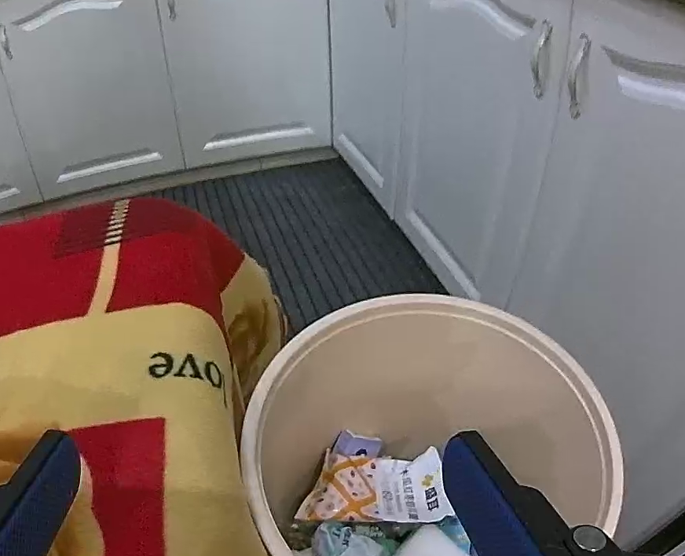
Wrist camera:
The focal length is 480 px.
The spot at column 16, row 101 — depth, in cm? Just the number.
Answer: 104.8
Depth of the round cream plastic bin at column 431, row 314 from the viewer, in cm? Just the number.
Answer: 39.0
Now determine: the spot at column 360, row 210 or the spot at column 475, row 312, which is farther from the camera?
Answer: spot at column 360, row 210
How far from the camera would you say the spot at column 287, row 74 is, in cm? Just the number.
Answer: 130.9
Along the viewing direction, how far away is the spot at column 38, row 140, in cm? Just the number.
Answer: 114.4
For this image, determine the depth of the spot at column 316, row 334. Answer in cm. Just the number.
Answer: 35.2
